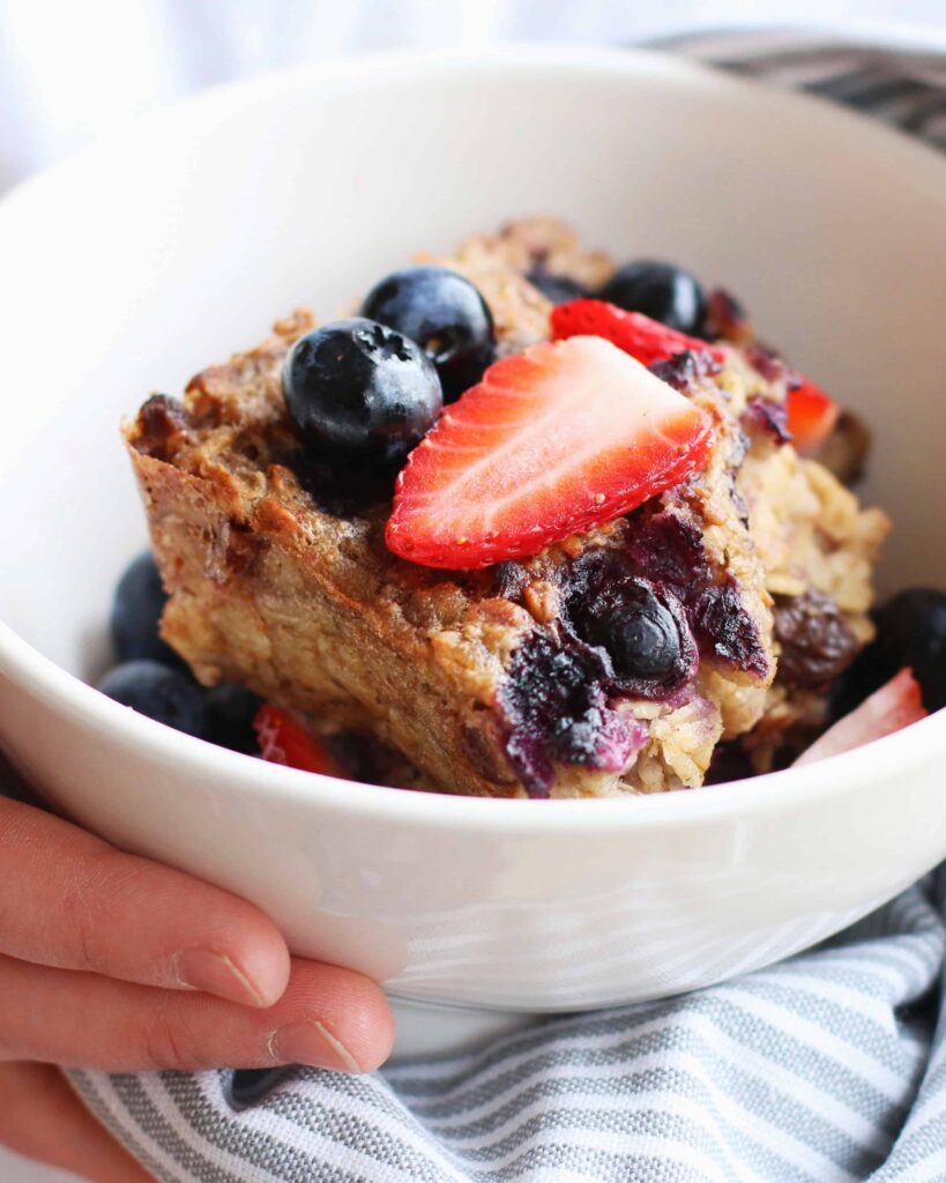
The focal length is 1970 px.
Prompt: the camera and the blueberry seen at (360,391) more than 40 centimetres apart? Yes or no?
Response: no

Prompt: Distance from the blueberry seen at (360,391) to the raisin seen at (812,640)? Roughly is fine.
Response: Best guess: 6 centimetres.

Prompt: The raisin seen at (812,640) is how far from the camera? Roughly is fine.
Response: It's about 22 centimetres away.

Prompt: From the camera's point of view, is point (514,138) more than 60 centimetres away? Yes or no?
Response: no

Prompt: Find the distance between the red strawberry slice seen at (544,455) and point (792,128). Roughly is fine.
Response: Estimated: 10 centimetres.

